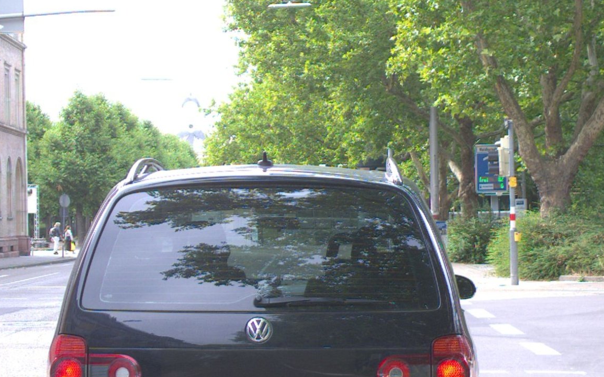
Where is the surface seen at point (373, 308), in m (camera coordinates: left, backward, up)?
(-0.26, -6.53, -0.44)

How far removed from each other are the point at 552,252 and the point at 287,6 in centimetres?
2074

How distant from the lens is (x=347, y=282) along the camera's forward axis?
653 cm

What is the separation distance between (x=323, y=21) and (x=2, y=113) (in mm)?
18834

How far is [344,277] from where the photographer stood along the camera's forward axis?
6.50m

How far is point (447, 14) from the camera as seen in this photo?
43.3 m

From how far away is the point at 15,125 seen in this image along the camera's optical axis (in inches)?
3120

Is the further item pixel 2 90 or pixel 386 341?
pixel 2 90

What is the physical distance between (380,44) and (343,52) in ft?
8.55

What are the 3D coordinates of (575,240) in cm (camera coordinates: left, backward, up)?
(-602, -3942, -114)

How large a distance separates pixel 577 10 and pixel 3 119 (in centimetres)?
4257

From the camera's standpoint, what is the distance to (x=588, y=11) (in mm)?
38091

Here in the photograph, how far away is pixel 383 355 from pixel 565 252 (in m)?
32.9

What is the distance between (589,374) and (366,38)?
37736 millimetres

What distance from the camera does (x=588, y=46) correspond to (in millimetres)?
43215

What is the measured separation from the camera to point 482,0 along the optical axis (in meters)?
38.3

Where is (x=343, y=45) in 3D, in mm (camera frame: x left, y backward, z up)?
(-1307, -56113, 4452)

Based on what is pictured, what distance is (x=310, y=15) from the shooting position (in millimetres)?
59432

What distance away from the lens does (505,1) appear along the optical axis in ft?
140

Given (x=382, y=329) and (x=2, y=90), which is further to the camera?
(x=2, y=90)
